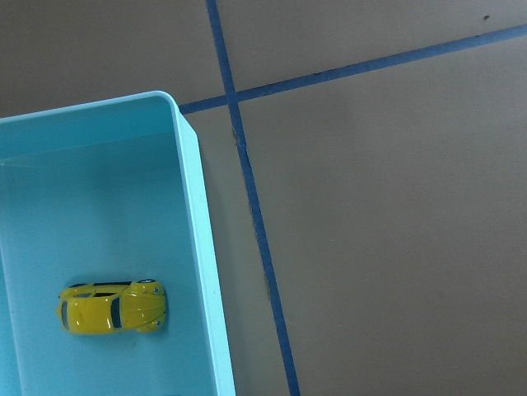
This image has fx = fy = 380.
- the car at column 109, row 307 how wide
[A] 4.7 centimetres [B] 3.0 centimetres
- [A]
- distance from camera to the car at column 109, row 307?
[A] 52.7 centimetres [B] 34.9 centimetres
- [B]
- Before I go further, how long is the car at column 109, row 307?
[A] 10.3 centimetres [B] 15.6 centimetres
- [A]
